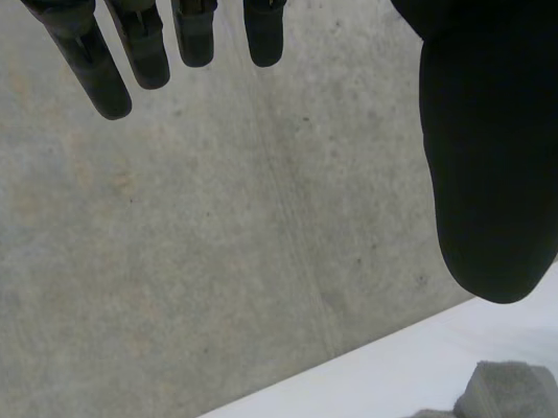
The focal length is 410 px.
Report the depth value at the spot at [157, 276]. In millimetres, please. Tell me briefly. The depth of the spot at [157, 276] is 661 mm.
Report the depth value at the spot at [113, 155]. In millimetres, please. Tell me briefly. The depth of the spot at [113, 155] is 642 mm.
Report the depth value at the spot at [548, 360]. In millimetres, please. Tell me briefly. The depth of the spot at [548, 360] is 591 mm.
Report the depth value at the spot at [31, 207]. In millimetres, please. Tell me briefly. The depth of the spot at [31, 207] is 614 mm.
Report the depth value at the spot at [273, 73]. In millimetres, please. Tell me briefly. The depth of the spot at [273, 73] is 706 mm.
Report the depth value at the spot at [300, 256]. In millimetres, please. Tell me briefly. The depth of the spot at [300, 256] is 722 mm.
